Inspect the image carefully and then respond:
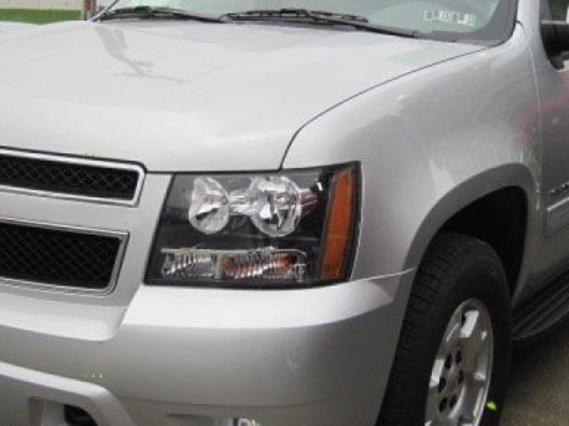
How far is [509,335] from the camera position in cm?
275

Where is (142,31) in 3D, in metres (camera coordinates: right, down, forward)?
(-0.50, -0.63, 3.05)

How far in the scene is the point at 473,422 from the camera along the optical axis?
8.77 ft

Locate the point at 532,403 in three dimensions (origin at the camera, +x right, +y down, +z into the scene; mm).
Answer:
(964, 739, 3430)

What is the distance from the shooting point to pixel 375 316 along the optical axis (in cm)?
202

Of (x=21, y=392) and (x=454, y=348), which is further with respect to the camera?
(x=454, y=348)

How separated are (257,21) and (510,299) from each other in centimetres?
131

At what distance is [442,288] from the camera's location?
90.3 inches

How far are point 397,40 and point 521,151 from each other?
0.52 m

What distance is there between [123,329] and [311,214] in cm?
49

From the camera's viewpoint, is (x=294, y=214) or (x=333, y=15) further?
(x=333, y=15)

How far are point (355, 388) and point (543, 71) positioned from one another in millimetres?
1422

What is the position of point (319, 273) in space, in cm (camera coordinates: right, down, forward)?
(8, 14, 197)

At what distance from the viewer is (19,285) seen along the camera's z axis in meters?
2.09

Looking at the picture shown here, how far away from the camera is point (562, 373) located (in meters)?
3.73

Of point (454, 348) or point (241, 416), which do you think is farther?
point (454, 348)

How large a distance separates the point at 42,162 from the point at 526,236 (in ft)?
5.30

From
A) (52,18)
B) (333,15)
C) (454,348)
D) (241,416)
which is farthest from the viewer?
(52,18)

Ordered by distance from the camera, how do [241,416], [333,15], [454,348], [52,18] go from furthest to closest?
[52,18] > [333,15] > [454,348] > [241,416]

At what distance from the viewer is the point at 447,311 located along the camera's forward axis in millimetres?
2309

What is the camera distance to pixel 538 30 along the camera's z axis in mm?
2977

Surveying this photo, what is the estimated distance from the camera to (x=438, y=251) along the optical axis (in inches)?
94.0

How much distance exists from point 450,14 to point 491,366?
1.19 meters
